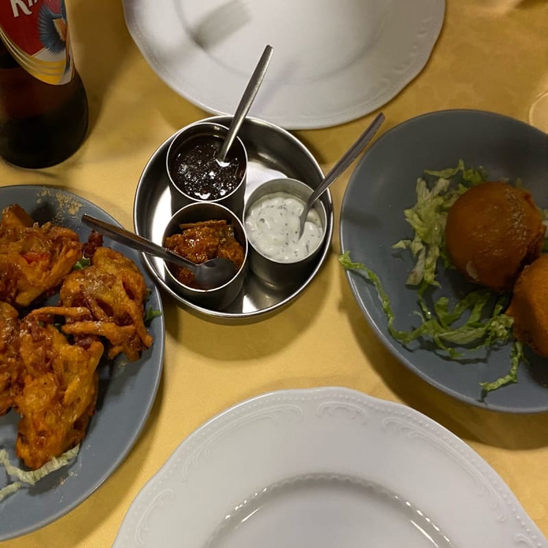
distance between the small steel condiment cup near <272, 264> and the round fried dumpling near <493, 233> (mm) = 134
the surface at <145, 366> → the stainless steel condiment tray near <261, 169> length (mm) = 159
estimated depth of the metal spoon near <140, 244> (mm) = 476
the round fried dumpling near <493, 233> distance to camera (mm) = 508
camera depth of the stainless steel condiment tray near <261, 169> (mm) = 566
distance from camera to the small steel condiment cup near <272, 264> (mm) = 507
